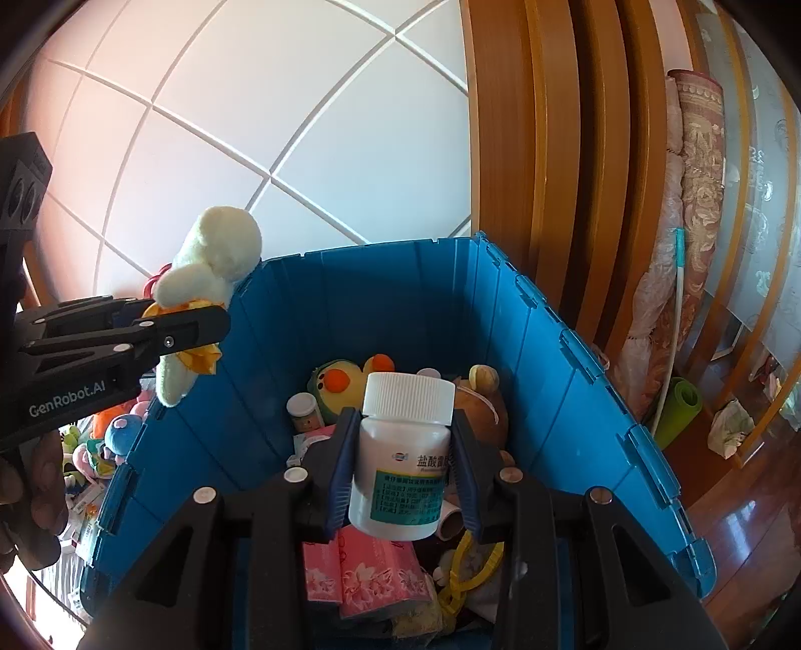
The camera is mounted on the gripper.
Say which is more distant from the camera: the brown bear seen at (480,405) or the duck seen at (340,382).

the duck

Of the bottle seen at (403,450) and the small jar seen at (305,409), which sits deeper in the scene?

the small jar

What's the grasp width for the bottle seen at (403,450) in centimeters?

3.2 centimeters

